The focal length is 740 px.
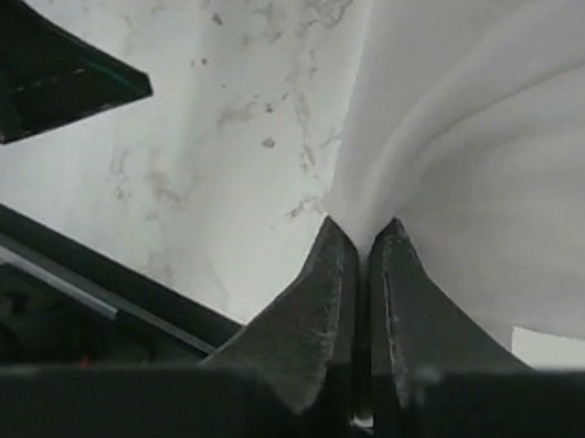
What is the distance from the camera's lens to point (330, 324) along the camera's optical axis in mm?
92

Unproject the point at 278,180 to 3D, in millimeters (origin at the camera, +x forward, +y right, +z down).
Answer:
(540, -9, -29)

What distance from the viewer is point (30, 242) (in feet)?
2.31

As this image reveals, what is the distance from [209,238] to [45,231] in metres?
0.19

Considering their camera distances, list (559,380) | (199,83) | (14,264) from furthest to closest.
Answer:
(14,264) → (199,83) → (559,380)

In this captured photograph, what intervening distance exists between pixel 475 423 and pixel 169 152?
57.4 cm

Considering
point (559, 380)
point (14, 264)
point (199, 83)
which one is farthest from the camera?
point (14, 264)

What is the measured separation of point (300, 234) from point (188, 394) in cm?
49.9

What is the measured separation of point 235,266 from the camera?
0.57 m

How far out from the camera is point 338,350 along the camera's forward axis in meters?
0.09

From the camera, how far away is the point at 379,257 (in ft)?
0.39

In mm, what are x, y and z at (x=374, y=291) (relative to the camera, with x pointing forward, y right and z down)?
(107, 12, 10)

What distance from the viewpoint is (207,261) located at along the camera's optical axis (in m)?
0.59

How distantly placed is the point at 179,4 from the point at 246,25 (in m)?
0.07

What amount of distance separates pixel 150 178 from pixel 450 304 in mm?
532

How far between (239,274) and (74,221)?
181 mm

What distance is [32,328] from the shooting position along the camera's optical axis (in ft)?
2.07

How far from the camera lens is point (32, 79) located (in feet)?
1.24

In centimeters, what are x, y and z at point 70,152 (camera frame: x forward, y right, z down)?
(65.8, -19.1, -5.9)

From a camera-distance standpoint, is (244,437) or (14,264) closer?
(244,437)

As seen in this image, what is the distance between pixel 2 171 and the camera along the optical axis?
0.71 metres

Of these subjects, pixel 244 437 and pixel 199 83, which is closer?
pixel 244 437

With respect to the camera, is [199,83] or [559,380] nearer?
[559,380]
